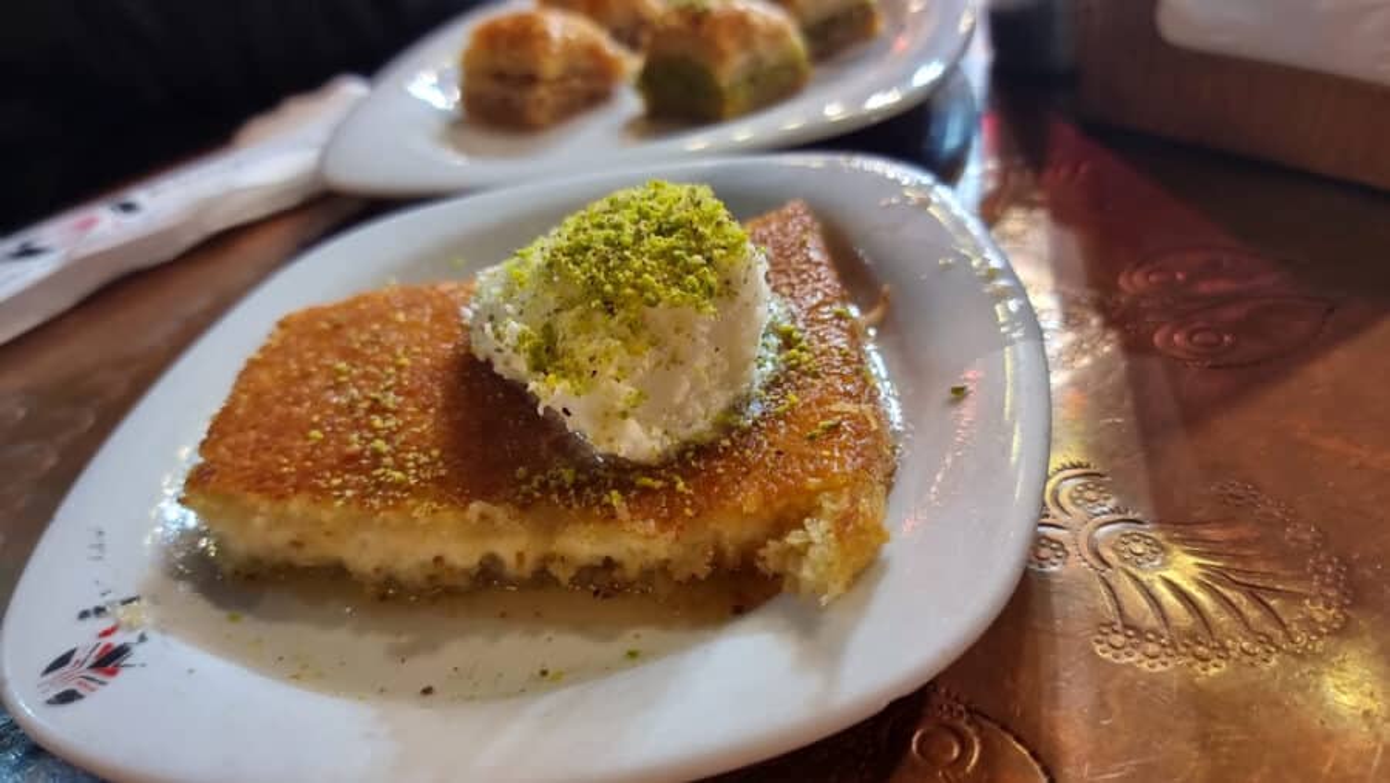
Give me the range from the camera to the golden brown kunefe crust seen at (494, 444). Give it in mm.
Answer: I'd say 236mm.
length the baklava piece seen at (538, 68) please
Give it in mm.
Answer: Around 46mm, longest side.
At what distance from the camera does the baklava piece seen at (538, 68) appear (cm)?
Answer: It's about 37.9cm away.
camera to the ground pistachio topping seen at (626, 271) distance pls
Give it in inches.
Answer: That's 9.0in.
